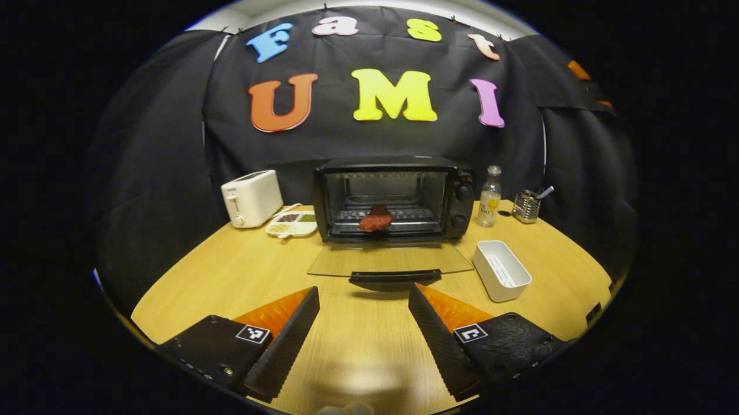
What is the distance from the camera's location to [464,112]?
2.057 ft

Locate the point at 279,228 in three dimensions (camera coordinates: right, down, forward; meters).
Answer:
(-0.248, 0.064, 0.479)

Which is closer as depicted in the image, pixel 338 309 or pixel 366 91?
pixel 338 309

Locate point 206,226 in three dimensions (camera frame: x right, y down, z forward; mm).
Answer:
(-736, 93, 614)

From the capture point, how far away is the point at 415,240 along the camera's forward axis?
404 mm

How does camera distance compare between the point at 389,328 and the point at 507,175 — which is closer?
the point at 389,328

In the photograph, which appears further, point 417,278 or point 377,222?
point 377,222

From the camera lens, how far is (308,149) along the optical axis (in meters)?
0.671

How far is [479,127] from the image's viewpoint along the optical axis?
0.646 meters

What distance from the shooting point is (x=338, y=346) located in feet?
0.567

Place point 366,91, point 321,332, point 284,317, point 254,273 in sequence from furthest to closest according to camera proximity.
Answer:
point 366,91 → point 254,273 → point 321,332 → point 284,317

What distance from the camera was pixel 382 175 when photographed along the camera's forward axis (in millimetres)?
351

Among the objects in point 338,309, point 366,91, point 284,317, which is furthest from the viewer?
point 366,91

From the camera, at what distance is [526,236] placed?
1.242ft

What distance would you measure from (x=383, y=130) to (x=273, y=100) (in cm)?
49.4

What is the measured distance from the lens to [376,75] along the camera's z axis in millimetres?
591

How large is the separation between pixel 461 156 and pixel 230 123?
1006mm

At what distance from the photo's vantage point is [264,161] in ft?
2.212

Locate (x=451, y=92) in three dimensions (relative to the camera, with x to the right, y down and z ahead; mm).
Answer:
(355, -558, 611)

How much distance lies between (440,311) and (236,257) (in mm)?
446

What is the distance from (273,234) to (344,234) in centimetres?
20.4

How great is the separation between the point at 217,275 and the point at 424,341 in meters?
0.412

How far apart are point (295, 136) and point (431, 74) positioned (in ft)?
2.157
